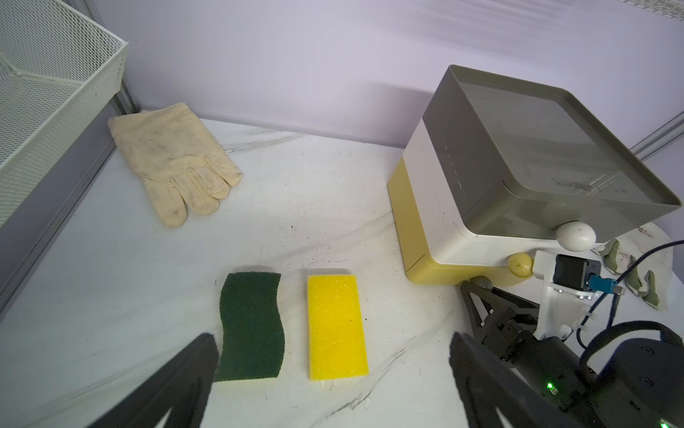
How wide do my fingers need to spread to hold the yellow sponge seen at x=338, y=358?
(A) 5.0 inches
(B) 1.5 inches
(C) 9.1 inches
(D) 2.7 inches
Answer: D
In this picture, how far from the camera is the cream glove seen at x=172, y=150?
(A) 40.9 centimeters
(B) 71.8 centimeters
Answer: A
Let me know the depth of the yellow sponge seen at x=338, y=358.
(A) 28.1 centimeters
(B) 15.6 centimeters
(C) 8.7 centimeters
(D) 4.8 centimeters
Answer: A
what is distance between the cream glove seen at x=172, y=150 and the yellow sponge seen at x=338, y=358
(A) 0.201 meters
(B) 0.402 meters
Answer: B
